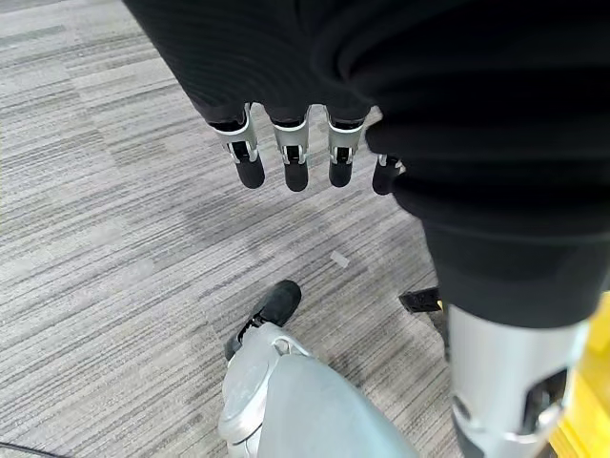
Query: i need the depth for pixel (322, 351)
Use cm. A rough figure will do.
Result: 59 cm
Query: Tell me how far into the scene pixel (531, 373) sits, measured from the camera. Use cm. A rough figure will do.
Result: 6 cm
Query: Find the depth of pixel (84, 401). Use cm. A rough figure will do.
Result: 49 cm
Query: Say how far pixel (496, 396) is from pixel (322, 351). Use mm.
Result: 553 mm
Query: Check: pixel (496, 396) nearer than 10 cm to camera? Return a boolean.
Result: true
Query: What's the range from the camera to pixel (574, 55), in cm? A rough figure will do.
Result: 4 cm
